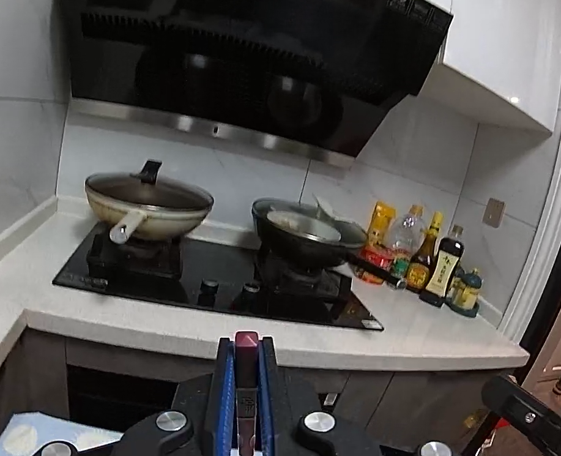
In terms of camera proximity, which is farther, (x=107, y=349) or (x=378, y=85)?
(x=378, y=85)

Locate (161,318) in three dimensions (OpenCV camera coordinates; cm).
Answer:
(-22.3, 17.0, 66.8)

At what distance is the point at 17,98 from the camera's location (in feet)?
2.038

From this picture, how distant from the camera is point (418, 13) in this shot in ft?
2.429

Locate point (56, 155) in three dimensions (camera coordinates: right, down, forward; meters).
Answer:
(-0.675, -0.231, 0.987)

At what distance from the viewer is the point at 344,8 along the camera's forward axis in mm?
734

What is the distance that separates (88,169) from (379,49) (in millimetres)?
905

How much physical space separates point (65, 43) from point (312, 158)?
80.9 cm

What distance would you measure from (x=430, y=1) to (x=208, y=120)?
68.6cm

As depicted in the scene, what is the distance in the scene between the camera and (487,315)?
1.133m

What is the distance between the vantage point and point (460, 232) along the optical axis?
111.9 centimetres

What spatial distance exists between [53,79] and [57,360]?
0.704m

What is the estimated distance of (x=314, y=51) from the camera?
804mm

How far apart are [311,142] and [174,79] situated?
0.443 meters

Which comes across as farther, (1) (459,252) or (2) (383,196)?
(2) (383,196)

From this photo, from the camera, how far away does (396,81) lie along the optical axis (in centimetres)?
86.3

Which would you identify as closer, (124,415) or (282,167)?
(124,415)

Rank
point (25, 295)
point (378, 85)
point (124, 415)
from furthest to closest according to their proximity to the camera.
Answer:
1. point (378, 85)
2. point (124, 415)
3. point (25, 295)

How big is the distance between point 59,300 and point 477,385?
108.5 centimetres

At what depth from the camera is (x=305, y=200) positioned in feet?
4.114

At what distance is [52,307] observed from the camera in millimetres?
578

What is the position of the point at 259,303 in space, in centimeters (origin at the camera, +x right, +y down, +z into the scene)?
(-4.7, 17.0, 83.1)

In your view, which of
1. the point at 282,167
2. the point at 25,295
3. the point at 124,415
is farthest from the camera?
the point at 282,167
